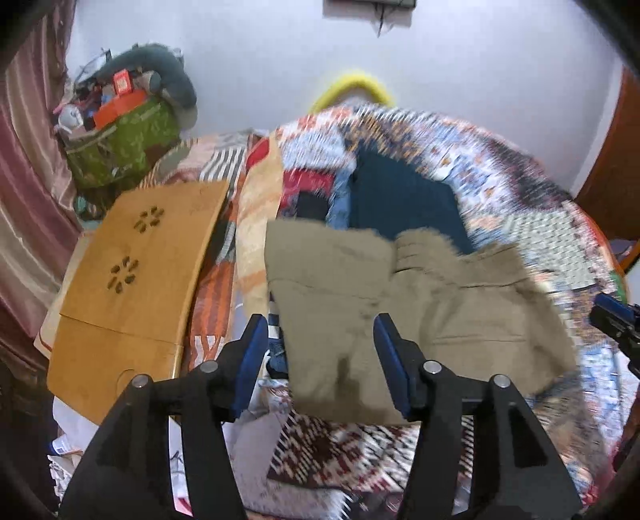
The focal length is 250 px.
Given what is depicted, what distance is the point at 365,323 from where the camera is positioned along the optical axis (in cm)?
19.3

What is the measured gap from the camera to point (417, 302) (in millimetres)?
201

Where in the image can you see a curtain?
[28,180]

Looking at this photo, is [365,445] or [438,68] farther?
[438,68]

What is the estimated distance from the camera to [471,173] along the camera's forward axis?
16.85 inches

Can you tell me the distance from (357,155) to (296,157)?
0.135m

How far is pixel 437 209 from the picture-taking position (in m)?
0.314

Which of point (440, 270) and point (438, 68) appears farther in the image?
point (438, 68)

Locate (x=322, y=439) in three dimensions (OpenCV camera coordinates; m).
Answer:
(0.001, 0.178, 0.194)

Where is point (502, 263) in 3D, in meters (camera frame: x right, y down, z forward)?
(0.207, 0.006, 0.225)

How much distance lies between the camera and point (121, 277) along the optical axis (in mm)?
320

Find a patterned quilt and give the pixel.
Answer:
(540, 224)

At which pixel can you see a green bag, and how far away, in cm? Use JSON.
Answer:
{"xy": [124, 148], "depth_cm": 73.4}

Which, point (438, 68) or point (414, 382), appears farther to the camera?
point (438, 68)

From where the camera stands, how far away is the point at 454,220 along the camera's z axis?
0.316 metres

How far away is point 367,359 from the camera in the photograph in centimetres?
17.9

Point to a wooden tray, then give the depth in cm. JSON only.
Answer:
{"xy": [132, 288], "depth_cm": 30.9}

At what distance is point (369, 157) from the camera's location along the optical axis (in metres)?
0.314

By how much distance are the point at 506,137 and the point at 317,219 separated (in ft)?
5.274

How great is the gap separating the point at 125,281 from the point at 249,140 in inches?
19.62

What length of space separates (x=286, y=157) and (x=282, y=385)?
374 mm

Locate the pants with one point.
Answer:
(400, 320)

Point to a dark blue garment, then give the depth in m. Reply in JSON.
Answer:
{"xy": [404, 200], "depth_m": 0.302}
